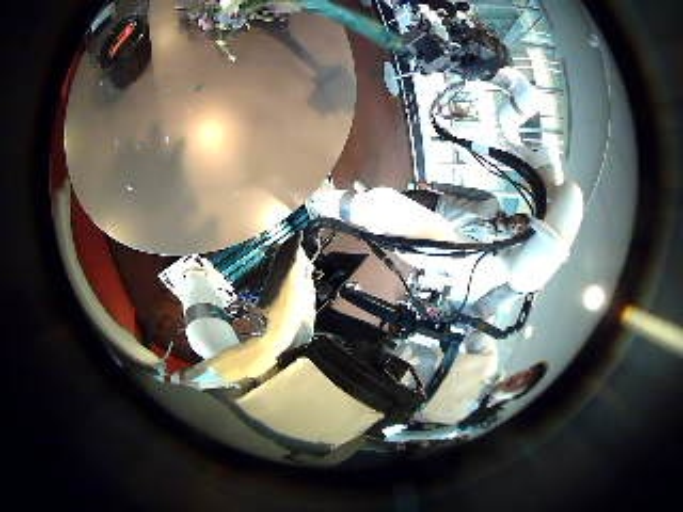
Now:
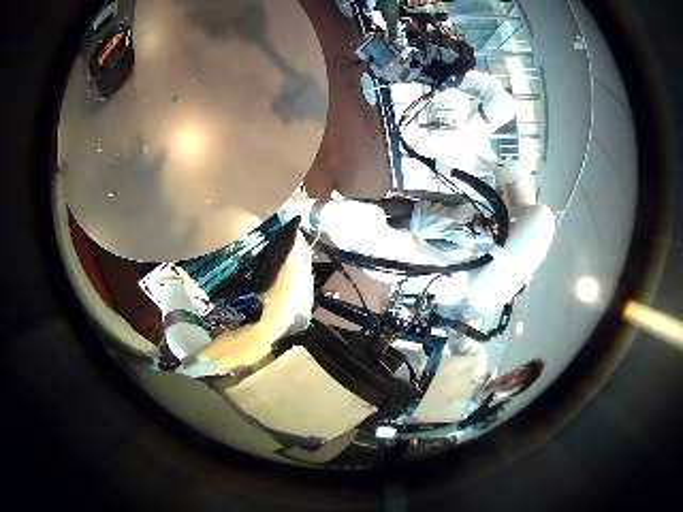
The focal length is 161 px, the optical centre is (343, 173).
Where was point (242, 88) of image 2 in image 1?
[266, 78]
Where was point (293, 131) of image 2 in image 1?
[320, 121]
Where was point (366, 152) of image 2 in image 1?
[389, 143]
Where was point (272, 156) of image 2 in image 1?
[299, 147]
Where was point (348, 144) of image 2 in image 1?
[371, 135]
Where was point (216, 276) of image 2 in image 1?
[240, 267]
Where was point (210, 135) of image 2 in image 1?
[234, 125]
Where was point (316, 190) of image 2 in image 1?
[343, 183]
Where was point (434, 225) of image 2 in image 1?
[458, 218]
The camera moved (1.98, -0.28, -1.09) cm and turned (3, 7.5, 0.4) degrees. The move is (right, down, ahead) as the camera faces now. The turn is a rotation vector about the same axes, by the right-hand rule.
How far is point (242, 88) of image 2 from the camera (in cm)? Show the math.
Match in image 1: (266, 78)
Lens distortion: too large to triangulate
Depth by eye ~ 31.5 cm
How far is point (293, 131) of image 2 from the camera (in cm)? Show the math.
Match in image 1: (320, 121)
Lens distortion: small
With the camera's turn undone = (320, 121) rotated by (-3, -7.5, -0.4) degrees = (298, 129)
Disparity in x = 298 - 293 = 5 px, too small to triangulate
Depth by eye ~ 45.1 cm
